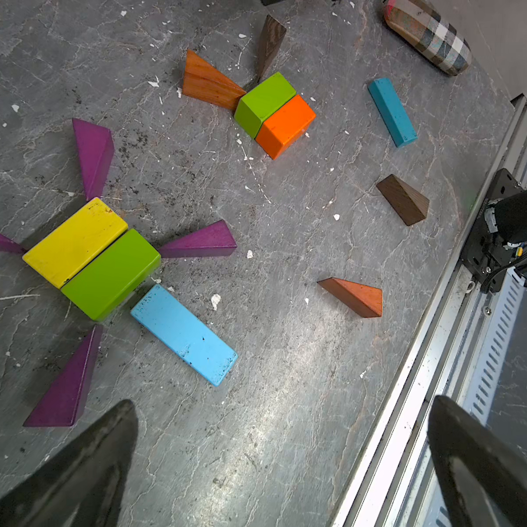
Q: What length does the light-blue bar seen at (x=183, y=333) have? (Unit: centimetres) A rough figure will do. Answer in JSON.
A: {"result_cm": 9}
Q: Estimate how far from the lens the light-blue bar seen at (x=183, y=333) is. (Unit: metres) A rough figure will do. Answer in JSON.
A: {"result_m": 0.23}
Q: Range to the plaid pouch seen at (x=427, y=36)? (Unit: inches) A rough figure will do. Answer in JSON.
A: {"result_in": 17}
